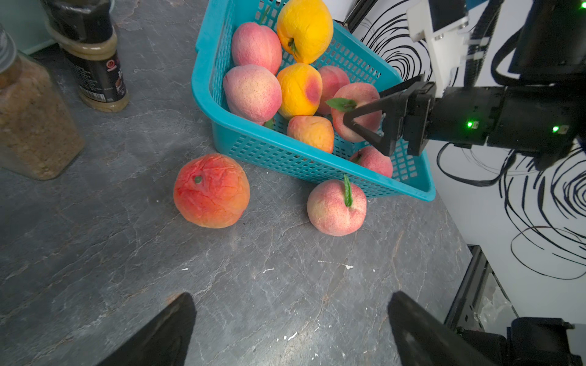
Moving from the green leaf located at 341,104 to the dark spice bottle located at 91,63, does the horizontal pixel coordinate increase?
No
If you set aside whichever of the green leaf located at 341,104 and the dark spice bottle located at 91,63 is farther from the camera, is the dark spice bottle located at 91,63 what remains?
Yes
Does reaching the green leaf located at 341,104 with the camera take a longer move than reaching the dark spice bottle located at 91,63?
Yes
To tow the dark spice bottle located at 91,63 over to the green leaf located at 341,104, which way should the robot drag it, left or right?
Right
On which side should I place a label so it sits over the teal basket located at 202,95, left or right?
Left
